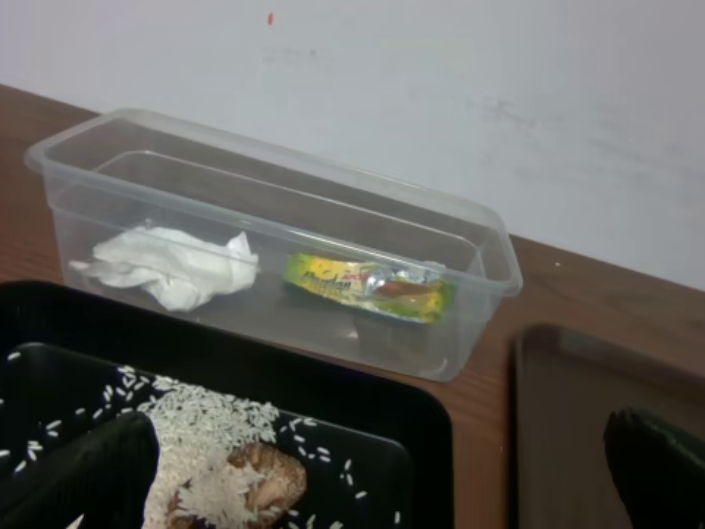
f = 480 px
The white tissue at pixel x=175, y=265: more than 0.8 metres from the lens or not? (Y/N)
N
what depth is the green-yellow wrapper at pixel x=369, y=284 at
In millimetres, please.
Approximately 303 millimetres.
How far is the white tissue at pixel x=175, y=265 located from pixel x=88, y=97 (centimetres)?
Roughly 42.7 centimetres in a straight line.
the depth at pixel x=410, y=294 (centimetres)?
30.3 centimetres, roughly.
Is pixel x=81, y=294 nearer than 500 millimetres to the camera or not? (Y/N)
Y
